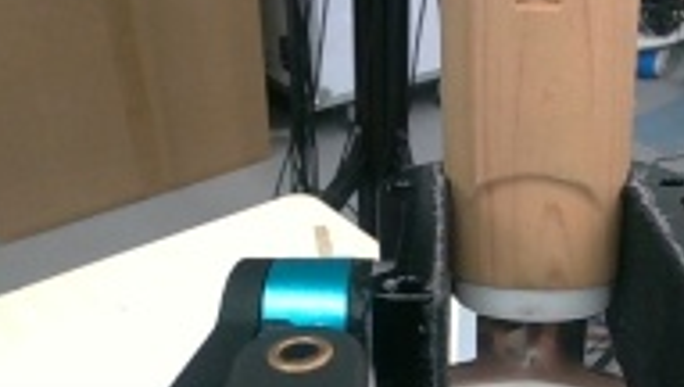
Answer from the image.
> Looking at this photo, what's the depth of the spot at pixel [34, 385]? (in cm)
Roughly 53.5 centimetres from the viewpoint.
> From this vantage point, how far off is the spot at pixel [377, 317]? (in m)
Its depth is about 0.077 metres.
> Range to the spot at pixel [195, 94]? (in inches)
Around 78.0 inches.
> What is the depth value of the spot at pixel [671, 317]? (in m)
0.079 metres.
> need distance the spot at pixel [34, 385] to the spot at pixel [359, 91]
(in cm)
That's roughly 101.0 centimetres.
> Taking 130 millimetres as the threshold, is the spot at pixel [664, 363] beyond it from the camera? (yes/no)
no
